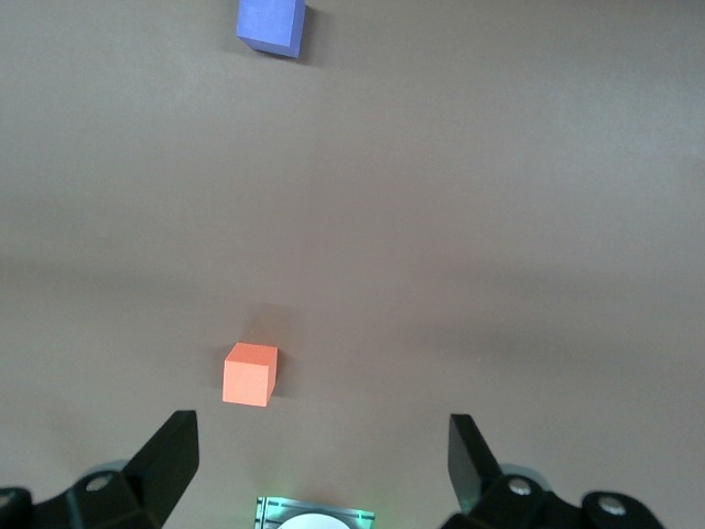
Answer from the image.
the orange block at (250, 364) from gripper fingertips: 432 mm
required vertical gripper shift to the blue block at (270, 24), wrist frame: Up 284 mm
camera depth of the blue block at (270, 24): 457 mm
the blue block at (270, 24) lateral offset from jaws: Left 78 mm
